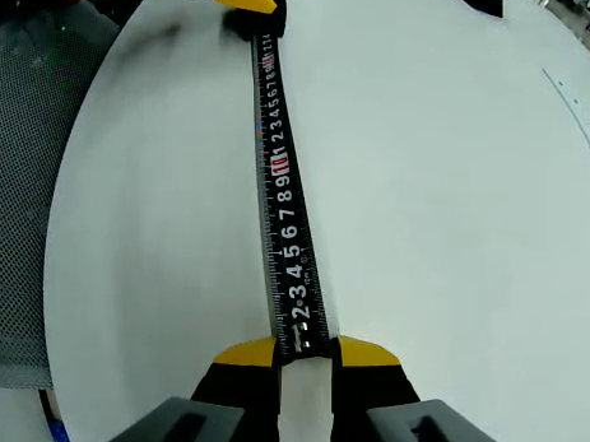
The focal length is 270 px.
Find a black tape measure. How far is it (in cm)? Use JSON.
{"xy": [302, 336], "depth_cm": 10.9}
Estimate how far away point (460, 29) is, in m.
0.23
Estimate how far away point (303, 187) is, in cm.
15.5
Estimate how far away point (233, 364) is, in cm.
7.8
